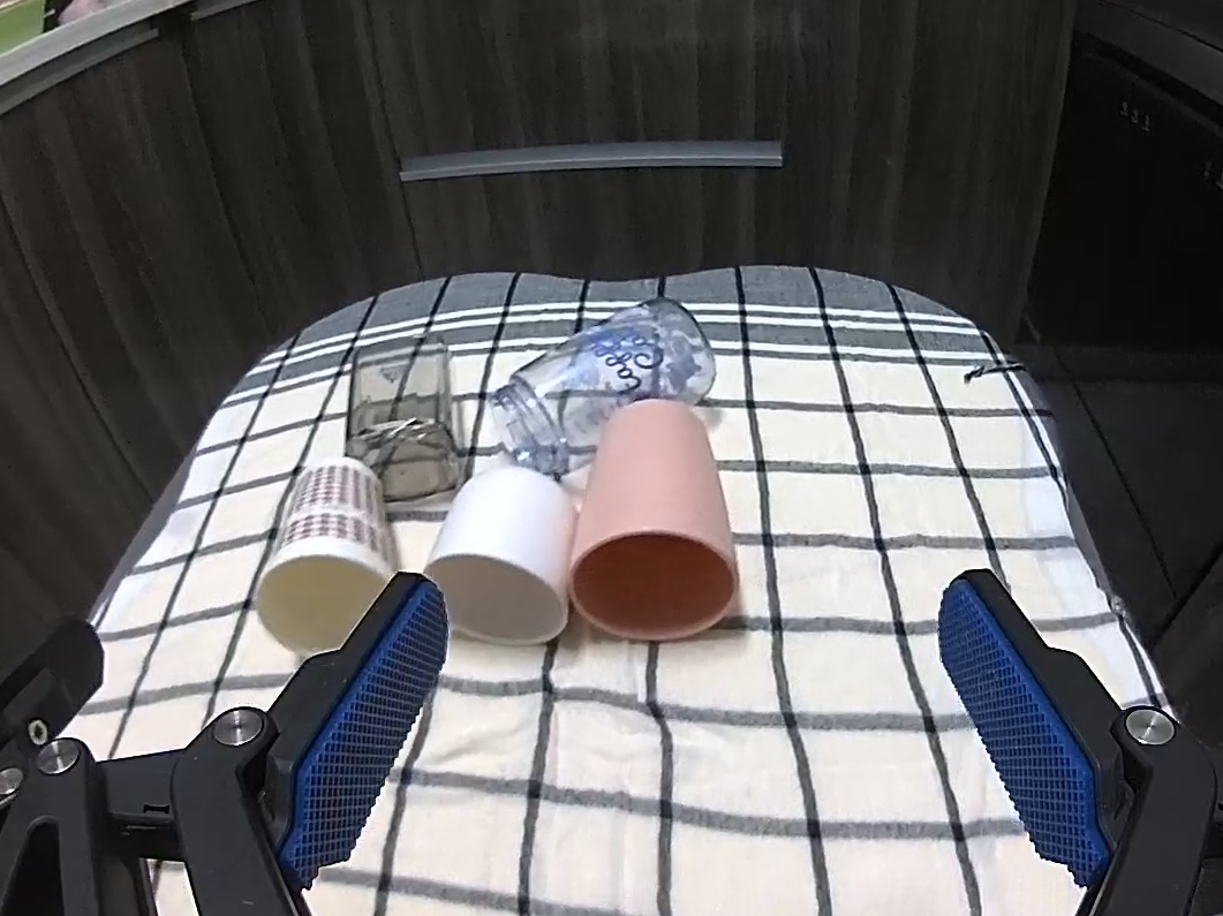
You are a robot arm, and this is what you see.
more distant of the white cup @ (498,561) / the checked cloth @ (735,857) ... white cup
object width the white cup @ (498,561) (centimetres) ... 5.9
